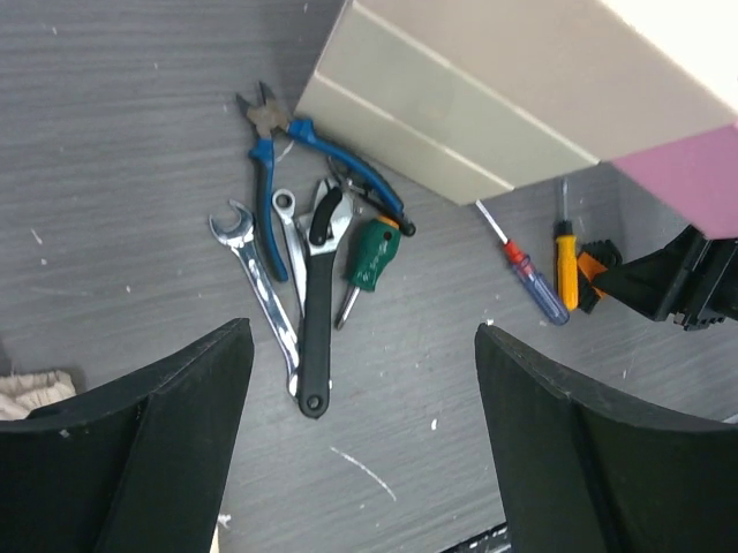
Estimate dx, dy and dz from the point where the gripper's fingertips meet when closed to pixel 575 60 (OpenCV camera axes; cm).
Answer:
(9.5, -11.5, 5.2)

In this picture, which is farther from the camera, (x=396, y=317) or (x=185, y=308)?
(x=396, y=317)

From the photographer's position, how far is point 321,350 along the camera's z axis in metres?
0.357

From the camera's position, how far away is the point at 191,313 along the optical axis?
33.9cm

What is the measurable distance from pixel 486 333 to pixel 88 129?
322 millimetres

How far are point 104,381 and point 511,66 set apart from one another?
32.8 cm

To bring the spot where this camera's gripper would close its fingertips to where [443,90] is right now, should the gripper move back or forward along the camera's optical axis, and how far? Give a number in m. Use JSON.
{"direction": "forward", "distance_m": 0.111}

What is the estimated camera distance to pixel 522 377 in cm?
10.3

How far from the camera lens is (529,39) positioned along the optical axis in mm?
201

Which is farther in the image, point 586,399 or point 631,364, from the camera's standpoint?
point 631,364

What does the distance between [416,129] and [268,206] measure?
12.5cm

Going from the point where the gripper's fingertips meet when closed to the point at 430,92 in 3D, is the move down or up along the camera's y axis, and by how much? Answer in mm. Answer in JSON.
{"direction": "up", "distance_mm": 127}

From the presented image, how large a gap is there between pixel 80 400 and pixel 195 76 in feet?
1.071

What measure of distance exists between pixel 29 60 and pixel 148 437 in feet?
1.144

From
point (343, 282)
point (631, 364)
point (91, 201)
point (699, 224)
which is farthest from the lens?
point (631, 364)

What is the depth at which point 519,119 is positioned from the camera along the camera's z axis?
0.849ft

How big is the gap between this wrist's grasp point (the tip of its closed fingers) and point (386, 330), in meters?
0.247

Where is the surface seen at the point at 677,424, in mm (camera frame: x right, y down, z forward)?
(46, 22, 66)

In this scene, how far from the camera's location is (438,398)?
410 millimetres

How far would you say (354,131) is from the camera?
352mm

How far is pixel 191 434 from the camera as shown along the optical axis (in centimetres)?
9.8

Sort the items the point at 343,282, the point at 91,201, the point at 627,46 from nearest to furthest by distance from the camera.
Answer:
the point at 627,46 < the point at 91,201 < the point at 343,282

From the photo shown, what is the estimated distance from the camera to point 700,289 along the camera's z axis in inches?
14.57

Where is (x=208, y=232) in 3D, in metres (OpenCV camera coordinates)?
(-0.123, -0.036, 0.345)

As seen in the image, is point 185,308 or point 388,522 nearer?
point 185,308

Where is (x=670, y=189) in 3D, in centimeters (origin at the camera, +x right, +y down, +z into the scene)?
(18.1, -5.4, 26.9)

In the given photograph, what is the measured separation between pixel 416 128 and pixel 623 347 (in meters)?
0.350
